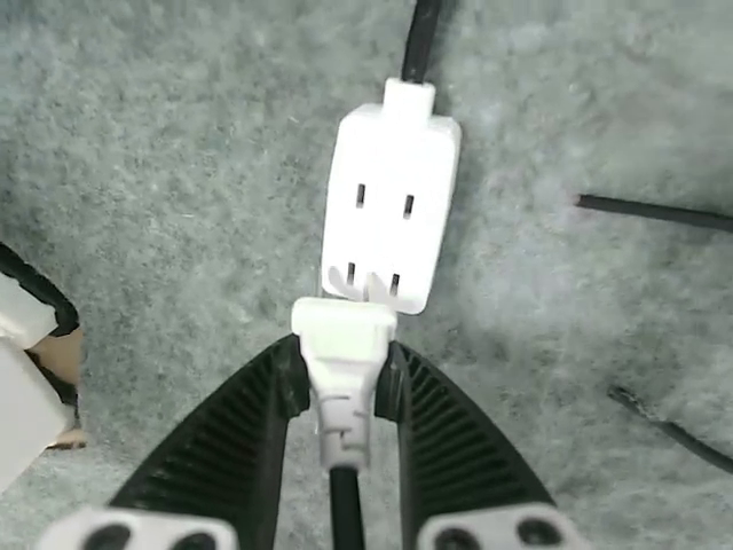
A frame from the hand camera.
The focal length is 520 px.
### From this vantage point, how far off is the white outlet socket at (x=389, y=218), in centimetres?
About 14.5 centimetres from the camera.

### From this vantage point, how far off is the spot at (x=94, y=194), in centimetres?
About 17.3 centimetres from the camera.

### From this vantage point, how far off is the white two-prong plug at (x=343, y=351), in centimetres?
About 12.5 centimetres from the camera.

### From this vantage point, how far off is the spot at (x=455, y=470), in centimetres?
About 9.1 centimetres from the camera.

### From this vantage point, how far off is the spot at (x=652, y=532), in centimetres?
About 20.6 centimetres from the camera.

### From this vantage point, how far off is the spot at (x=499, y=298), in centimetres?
About 16.5 centimetres from the camera.

